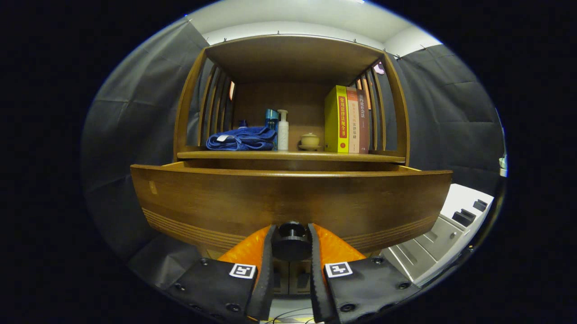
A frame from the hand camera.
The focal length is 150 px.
Between the surface at <313, 76> and the tabletop at pixel <288, 155>, the one closer to the camera is the tabletop at pixel <288, 155>.
Between the surface at <305, 72> and the wooden cabinet at pixel <293, 58>, the one closer to the camera is the wooden cabinet at pixel <293, 58>.
Between the surface at <351, 120> and the surface at <179, 191>, the one closer to the camera is the surface at <179, 191>.
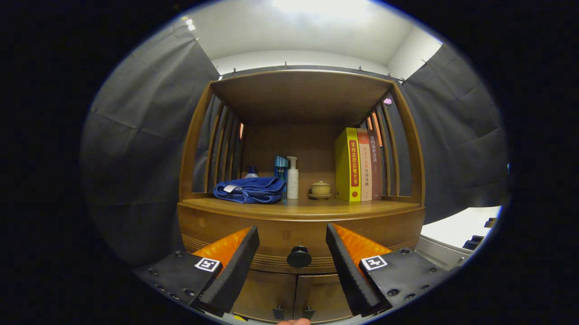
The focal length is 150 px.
Between the surface at <284, 64> and the surface at <179, 217>, the one closer to the camera is the surface at <179, 217>.
Between the drawer at pixel <298, 246> and the surface at <192, 123>, the one closer to the camera is the drawer at pixel <298, 246>.
Between the surface at <275, 230> and the surface at <348, 74>, the one closer to the camera is the surface at <275, 230>.
